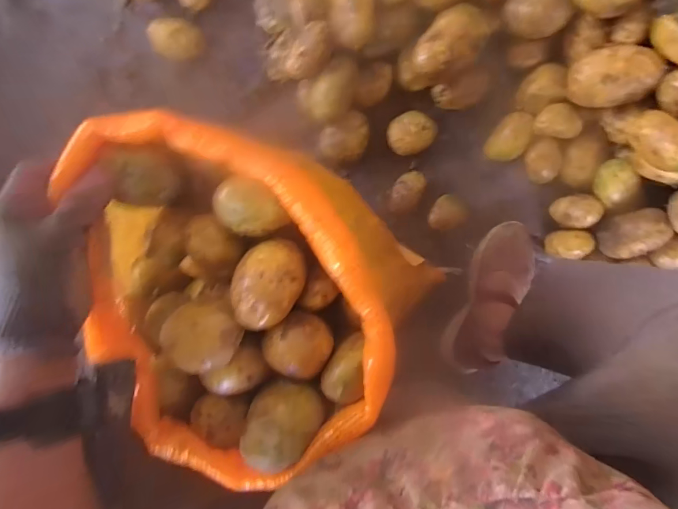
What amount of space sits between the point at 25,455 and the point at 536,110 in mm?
663

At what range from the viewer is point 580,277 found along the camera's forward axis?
514 millimetres

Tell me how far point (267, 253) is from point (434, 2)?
43.5 cm

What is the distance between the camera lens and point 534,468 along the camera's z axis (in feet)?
0.767

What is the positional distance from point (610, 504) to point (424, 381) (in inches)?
17.21

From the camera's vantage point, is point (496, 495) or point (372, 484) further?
point (372, 484)

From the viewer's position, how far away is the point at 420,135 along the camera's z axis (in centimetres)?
61.2

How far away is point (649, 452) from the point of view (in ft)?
1.037

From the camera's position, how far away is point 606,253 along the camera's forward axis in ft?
1.919

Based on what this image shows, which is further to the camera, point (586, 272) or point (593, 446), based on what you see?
point (586, 272)

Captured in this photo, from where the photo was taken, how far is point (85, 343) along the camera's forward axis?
0.341m

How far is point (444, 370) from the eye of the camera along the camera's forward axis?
2.076ft

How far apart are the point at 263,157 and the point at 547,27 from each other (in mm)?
468

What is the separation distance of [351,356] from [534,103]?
474mm

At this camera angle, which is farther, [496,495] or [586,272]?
[586,272]

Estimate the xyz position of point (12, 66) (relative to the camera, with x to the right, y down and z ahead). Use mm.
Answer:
(-593, -344, 797)

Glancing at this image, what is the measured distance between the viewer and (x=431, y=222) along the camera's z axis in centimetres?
63.6

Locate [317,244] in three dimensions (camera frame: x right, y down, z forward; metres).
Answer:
(-0.015, -0.008, 0.319)

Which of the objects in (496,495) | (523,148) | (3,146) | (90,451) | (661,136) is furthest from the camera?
(3,146)

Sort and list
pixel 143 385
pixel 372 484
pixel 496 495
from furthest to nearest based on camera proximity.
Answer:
pixel 143 385 > pixel 372 484 > pixel 496 495

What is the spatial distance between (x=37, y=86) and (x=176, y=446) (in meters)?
0.806

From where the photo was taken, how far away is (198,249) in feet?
1.145

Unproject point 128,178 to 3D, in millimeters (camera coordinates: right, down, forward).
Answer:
(-166, -61, 339)
